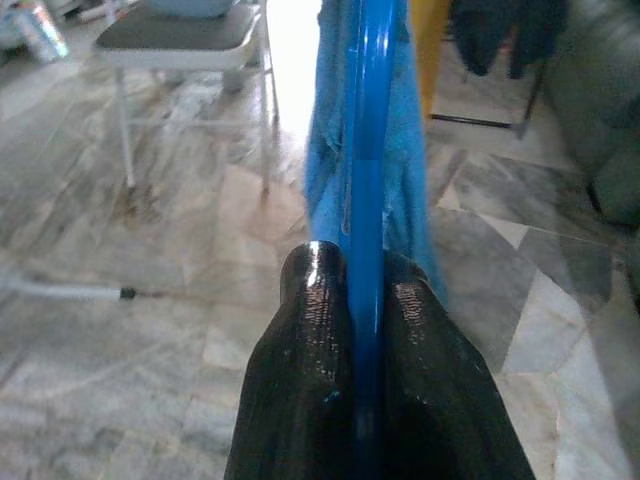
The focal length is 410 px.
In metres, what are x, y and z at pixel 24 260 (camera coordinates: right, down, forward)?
(-0.735, 0.054, 0.988)

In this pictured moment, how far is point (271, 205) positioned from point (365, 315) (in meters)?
1.08

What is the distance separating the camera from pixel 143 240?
3.409ft

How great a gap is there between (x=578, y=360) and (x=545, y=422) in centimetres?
16.7

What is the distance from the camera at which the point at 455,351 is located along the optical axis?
0.06 metres

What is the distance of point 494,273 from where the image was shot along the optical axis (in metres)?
1.00

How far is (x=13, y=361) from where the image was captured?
83.2 centimetres

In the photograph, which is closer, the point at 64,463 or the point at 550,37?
the point at 64,463

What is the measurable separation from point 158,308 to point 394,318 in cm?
94.2

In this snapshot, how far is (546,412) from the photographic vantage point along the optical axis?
796 mm

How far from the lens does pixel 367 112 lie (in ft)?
0.24

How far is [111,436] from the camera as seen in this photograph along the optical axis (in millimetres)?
743

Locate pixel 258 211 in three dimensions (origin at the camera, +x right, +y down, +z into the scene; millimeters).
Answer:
(-184, -73, 1117)

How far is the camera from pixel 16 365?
0.83 metres

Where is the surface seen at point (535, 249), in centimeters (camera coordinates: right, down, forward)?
(54.1, 2.9, 105.3)

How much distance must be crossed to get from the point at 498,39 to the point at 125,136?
0.96m

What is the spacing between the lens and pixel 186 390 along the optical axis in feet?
2.63

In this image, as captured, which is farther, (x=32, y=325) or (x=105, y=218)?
(x=105, y=218)

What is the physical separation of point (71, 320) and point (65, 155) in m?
0.62

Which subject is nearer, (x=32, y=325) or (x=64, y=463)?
(x=64, y=463)

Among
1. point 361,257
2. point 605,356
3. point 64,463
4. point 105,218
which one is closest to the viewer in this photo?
point 361,257

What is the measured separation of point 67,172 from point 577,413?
1.42 metres

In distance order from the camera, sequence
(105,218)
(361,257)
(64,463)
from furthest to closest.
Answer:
1. (105,218)
2. (64,463)
3. (361,257)
